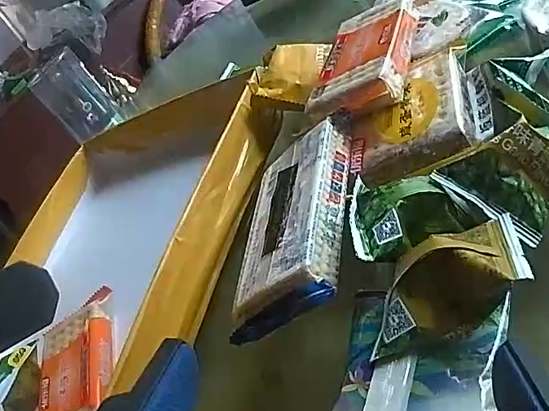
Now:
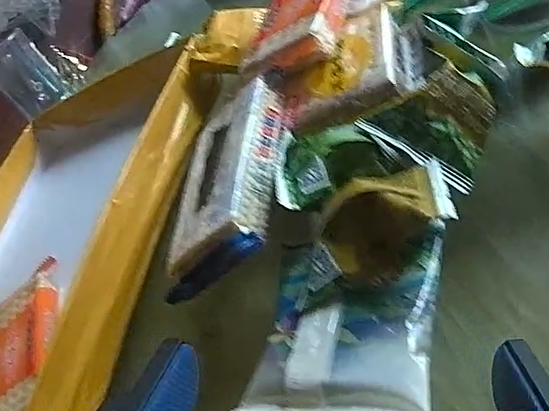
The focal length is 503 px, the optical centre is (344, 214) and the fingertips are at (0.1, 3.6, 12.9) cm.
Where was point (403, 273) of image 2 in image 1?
[476, 328]
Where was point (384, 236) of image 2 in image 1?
[460, 293]
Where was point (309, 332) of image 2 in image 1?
[382, 383]
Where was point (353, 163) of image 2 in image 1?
[427, 215]
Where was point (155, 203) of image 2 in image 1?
[217, 240]
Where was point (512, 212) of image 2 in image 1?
out of view
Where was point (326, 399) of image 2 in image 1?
out of view
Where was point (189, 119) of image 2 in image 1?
[250, 154]
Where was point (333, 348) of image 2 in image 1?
[406, 400]
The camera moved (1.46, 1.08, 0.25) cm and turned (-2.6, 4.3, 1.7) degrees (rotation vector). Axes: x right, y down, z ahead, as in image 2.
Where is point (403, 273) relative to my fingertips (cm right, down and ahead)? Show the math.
Same point in image 1: (476, 328)
Lens distortion: too large to triangulate
Depth ≈ 17.4 cm
Right of the camera = (x − centre x) × depth / focal length = (403 − 344) × 17.4 / 503 = 2.0 cm
Down from the camera = (y − centre y) × depth / focal length = (273 − 214) × 17.4 / 503 = 2.0 cm
Offset = (right, down, depth) − fingertips = (2.0, 2.0, 17.4) − (0.1, 3.6, 12.9) = (1.9, -1.6, 4.5) cm
Between the fingers? no
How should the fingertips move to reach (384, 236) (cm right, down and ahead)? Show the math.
Same point in image 1: (460, 293)
Lens distortion: too large to triangulate
Depth ≈ 16.9 cm
Right of the camera = (x − centre x) × depth / focal length = (384 − 344) × 16.9 / 503 = 1.3 cm
Down from the camera = (y − centre y) × depth / focal length = (236 − 214) × 16.9 / 503 = 0.7 cm
Offset = (right, down, depth) − fingertips = (1.3, 0.7, 16.9) − (0.1, 3.6, 12.9) = (1.2, -2.9, 4.0) cm
Between the fingers? no
